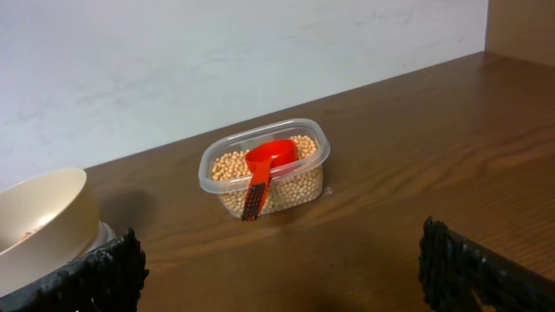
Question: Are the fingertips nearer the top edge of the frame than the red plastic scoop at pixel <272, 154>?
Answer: no

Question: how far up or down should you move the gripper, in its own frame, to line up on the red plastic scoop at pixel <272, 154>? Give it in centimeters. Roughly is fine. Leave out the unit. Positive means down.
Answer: 8

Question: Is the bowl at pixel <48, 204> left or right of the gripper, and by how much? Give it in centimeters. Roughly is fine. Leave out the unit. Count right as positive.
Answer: -30

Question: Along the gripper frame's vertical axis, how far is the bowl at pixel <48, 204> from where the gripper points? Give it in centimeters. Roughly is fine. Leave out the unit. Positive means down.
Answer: 14

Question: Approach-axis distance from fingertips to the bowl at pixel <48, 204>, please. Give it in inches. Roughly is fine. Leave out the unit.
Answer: 9

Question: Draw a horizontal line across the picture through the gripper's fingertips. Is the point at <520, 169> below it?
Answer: no

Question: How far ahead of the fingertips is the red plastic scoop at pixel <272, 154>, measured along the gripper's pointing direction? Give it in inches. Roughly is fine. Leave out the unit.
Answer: 10

